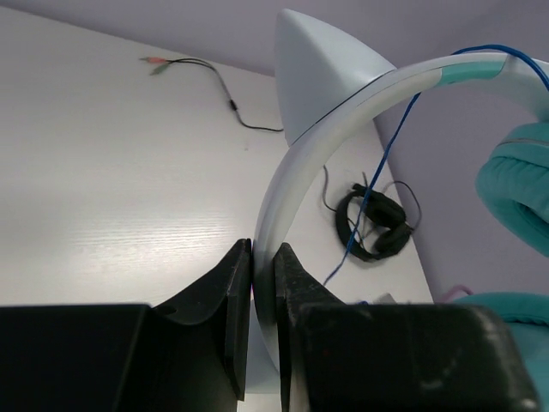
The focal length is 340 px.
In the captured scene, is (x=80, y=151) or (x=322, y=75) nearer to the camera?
(x=322, y=75)

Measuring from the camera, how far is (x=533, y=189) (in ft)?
0.43

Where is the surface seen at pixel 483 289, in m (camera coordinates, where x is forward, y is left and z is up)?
(0.751, -0.466, -0.178)

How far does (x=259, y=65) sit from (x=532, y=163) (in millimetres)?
672

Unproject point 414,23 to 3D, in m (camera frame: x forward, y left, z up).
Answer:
(0.700, -0.290, 0.394)

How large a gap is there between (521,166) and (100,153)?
0.49 meters

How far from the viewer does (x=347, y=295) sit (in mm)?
666

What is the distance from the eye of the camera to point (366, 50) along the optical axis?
125mm

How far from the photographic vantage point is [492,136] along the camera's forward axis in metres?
0.72

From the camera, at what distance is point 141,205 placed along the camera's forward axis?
487mm

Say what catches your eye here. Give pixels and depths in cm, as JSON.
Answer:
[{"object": "teal cup", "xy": [515, 189], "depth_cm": 13.7}, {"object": "headband", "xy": [300, 172], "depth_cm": 12.2}, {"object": "pointed ear", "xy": [318, 78], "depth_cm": 12.0}]

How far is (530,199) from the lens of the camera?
0.13 meters

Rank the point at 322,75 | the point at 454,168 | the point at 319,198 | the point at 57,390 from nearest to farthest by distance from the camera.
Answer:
the point at 57,390, the point at 322,75, the point at 319,198, the point at 454,168

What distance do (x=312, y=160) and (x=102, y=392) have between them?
0.331 ft

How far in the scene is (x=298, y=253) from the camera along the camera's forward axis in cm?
62.8

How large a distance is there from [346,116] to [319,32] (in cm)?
3.5

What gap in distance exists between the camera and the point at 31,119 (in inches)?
17.30

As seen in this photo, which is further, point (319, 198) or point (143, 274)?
point (319, 198)
